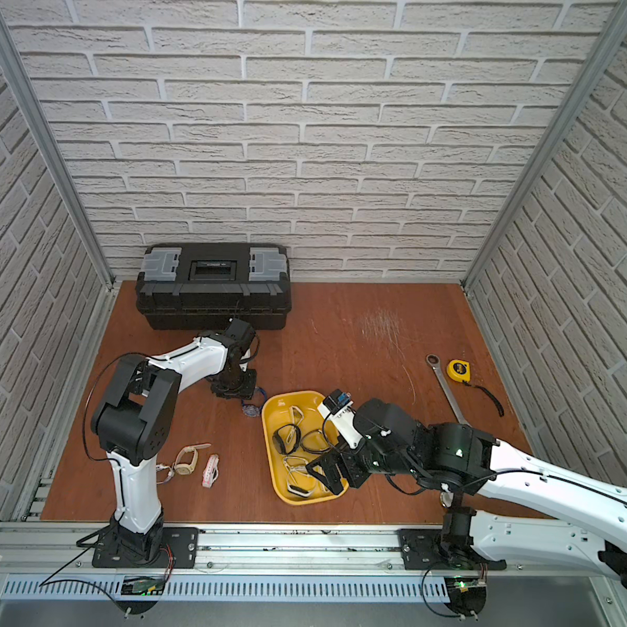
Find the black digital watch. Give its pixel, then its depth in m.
(286, 438), 0.886 m
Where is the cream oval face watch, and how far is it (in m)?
(292, 489), 0.814 m
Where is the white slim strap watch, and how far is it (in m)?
(297, 416), 0.911 m
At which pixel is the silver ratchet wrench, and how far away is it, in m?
(433, 360), 1.041 m
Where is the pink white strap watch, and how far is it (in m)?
(210, 474), 0.816 m
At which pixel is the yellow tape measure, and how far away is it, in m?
(459, 371), 0.996 m
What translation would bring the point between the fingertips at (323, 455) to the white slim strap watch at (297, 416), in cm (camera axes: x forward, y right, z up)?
20.5, -3.4, 2.0
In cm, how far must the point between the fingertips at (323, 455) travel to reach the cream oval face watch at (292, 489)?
16.5
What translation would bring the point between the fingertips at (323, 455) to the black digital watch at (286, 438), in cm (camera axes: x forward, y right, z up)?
18.1, -6.3, -2.5
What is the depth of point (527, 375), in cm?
99.1
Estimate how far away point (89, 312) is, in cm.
116.9
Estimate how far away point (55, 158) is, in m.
0.926
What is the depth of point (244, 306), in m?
1.001
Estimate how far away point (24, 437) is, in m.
0.856
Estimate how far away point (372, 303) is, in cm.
118.2
